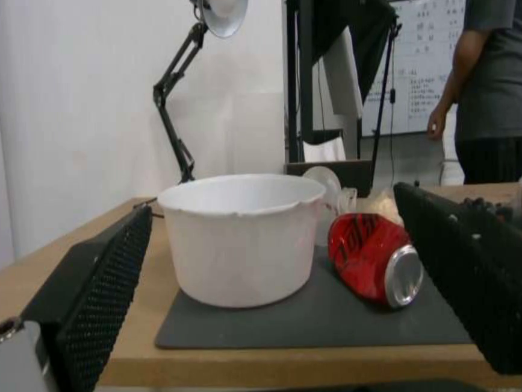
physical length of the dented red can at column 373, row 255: 12.1 cm.
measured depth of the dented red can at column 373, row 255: 34.5 cm.
